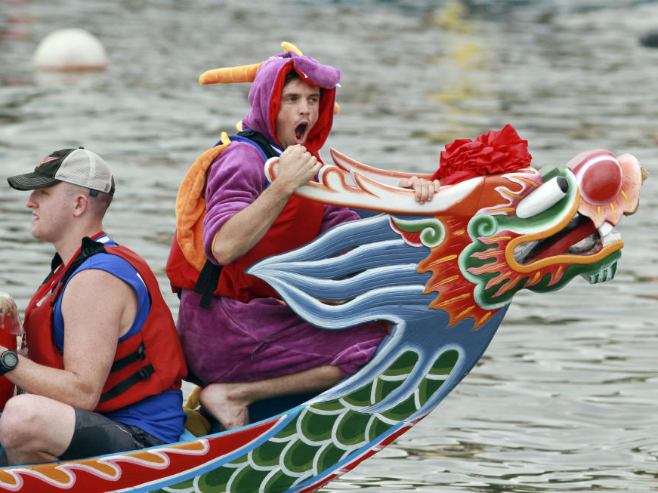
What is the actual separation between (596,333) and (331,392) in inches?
343

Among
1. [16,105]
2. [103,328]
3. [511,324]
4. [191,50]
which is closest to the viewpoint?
[103,328]

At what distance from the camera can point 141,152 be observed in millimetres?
29745

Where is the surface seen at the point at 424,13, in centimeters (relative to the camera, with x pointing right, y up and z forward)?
(245, 597, 6474)

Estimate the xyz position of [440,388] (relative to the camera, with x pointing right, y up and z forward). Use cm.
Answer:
(41, -53, 944)

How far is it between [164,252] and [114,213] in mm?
2989

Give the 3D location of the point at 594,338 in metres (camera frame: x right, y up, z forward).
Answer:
(1.83, -0.63, 17.43)

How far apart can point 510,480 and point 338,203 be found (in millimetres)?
3621

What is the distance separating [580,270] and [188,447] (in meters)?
1.56

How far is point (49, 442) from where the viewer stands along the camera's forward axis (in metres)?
8.61

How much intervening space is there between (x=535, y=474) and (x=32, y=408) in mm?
4392

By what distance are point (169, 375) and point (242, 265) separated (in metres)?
0.51

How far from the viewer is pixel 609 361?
646 inches

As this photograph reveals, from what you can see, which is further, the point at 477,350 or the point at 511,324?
the point at 511,324

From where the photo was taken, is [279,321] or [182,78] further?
[182,78]

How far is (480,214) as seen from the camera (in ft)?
29.4

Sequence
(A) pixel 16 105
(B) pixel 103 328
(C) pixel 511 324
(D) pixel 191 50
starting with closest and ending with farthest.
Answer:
(B) pixel 103 328, (C) pixel 511 324, (A) pixel 16 105, (D) pixel 191 50

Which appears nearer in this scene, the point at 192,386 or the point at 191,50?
the point at 192,386

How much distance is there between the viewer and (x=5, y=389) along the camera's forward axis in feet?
29.8

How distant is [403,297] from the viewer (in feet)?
30.0

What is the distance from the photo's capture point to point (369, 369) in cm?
918

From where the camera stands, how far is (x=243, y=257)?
9251 mm

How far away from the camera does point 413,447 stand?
13256mm
